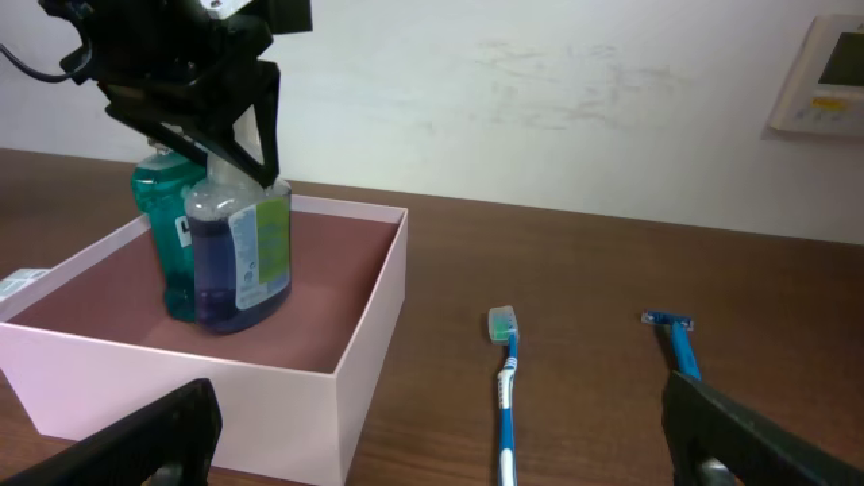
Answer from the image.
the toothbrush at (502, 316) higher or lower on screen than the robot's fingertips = higher
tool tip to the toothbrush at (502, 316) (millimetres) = 288
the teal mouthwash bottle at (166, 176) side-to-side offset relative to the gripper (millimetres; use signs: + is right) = -183
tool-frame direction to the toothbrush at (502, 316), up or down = down
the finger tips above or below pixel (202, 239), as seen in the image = below
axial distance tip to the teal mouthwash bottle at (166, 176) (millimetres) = 221
